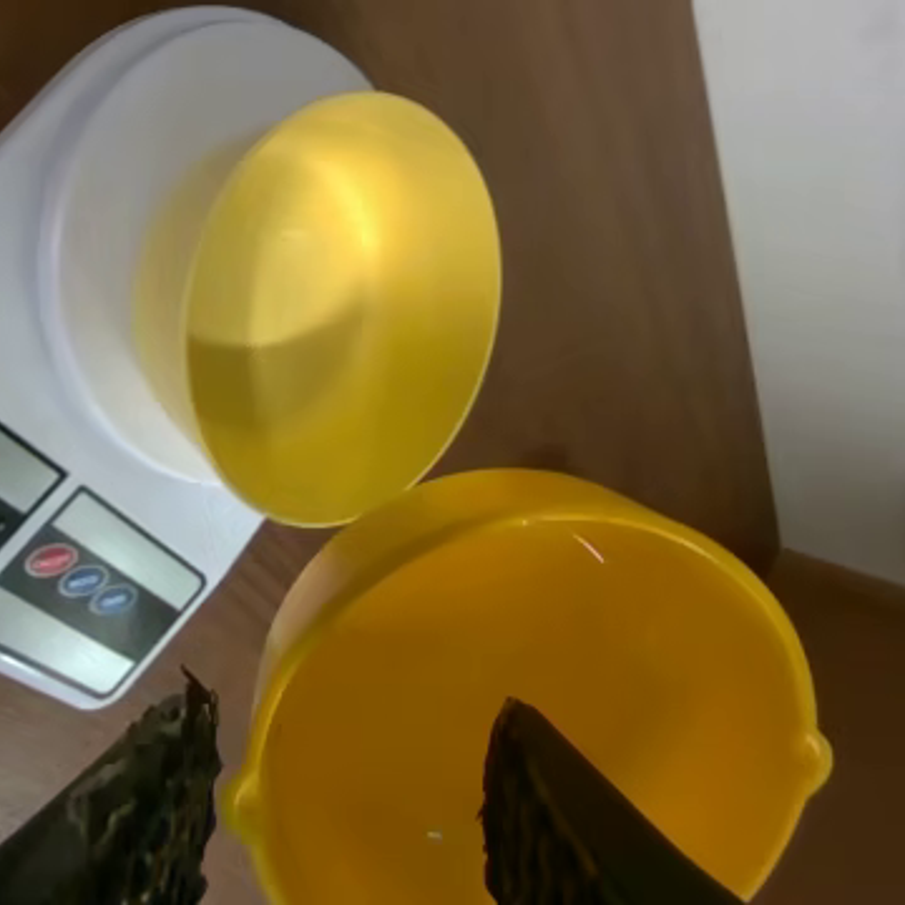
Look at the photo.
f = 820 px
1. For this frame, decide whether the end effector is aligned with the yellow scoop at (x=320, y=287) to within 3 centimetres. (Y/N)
Y
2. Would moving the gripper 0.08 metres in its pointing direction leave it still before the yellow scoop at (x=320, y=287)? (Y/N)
Y
